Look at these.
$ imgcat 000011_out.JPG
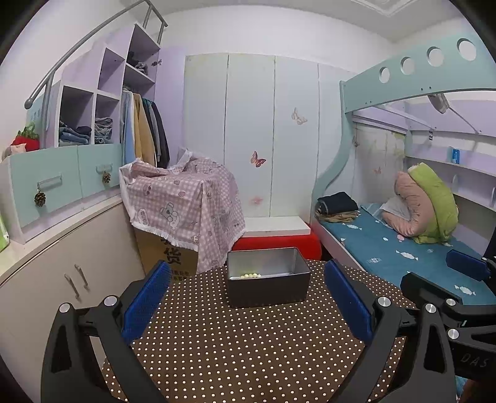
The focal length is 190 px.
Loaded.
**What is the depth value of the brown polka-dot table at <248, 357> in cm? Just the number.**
21.2

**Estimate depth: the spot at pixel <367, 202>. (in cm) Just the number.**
171.2

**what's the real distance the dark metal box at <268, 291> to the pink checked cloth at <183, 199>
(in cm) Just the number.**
64.8

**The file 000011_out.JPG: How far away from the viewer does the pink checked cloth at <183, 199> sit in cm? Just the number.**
83.1

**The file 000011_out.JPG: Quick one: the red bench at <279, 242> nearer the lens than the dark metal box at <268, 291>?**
no

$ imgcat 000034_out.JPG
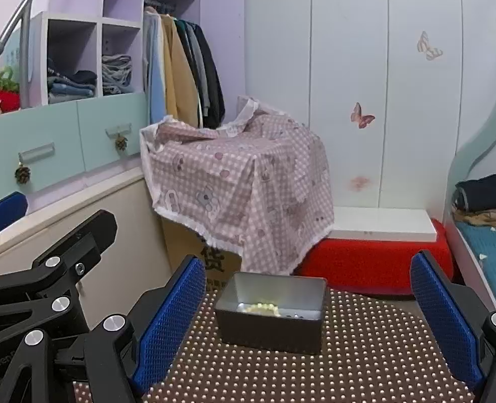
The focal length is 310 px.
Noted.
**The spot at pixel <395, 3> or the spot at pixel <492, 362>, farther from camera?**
spot at pixel <395, 3>

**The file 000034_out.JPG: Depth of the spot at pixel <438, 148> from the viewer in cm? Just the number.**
139.5

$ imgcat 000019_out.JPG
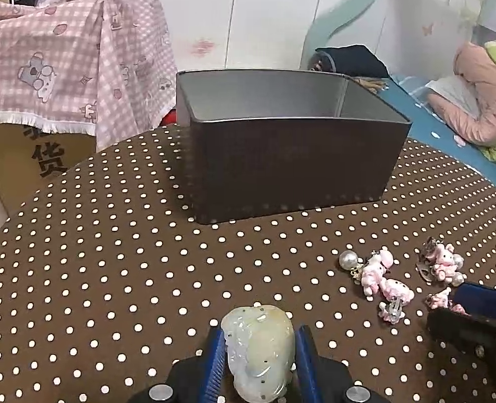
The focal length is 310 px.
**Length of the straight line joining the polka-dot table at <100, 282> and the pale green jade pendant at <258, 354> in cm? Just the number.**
9.7

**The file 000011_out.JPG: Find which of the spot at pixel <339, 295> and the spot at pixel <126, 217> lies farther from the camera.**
spot at pixel <126, 217>

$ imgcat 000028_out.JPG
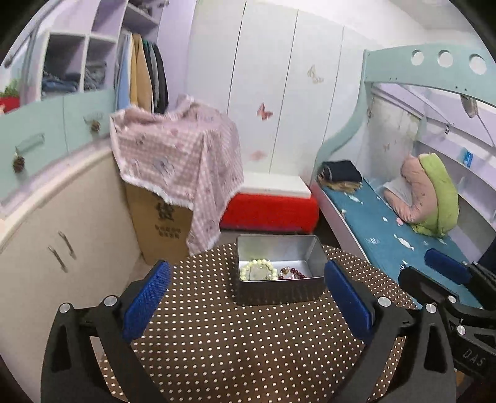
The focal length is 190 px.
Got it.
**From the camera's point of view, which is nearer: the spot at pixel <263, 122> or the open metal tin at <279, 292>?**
open metal tin at <279, 292>

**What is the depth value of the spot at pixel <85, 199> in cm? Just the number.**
53.8

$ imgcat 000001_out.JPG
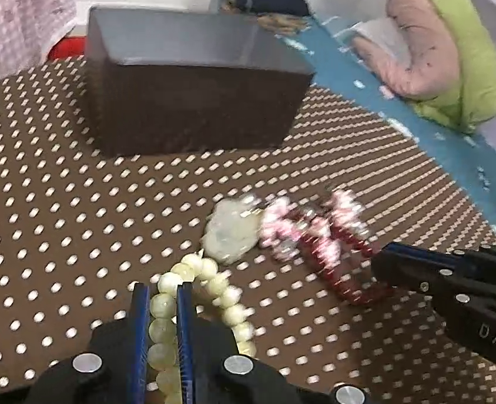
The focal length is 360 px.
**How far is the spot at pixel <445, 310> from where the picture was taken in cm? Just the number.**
14.5

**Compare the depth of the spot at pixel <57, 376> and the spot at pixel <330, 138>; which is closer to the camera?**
spot at pixel <57, 376>

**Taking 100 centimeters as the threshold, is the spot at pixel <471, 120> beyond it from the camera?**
yes

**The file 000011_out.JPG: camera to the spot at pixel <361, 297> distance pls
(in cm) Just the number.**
7.0

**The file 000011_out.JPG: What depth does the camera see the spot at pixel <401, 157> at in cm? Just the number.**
157.5

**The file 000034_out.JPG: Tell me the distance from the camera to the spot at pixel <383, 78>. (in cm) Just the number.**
138.1

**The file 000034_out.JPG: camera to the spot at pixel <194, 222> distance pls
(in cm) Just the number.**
109.0

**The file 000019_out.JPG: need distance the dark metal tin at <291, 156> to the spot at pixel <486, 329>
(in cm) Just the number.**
14.0

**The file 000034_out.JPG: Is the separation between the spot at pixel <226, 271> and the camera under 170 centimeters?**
yes

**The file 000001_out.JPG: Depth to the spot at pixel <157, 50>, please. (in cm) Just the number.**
19.1

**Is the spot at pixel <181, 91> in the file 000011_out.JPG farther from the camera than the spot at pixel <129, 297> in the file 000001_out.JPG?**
yes

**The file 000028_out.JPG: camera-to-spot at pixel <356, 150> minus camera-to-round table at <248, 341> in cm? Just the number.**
127.5

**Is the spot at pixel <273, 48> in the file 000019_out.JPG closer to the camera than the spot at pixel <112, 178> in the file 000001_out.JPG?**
no

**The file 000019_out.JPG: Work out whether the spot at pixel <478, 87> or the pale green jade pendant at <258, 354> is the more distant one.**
spot at pixel <478, 87>

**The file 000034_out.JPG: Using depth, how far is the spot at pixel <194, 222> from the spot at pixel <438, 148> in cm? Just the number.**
126.2

